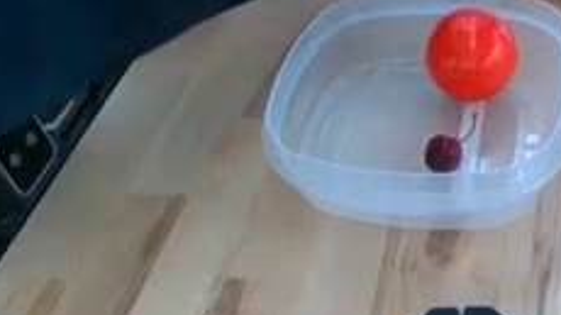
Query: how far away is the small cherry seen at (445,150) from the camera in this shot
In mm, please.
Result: 449
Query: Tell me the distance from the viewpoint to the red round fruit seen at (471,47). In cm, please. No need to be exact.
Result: 46
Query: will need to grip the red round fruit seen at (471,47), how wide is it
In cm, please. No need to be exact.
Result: 5
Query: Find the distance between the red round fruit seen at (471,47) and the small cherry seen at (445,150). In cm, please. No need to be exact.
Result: 6
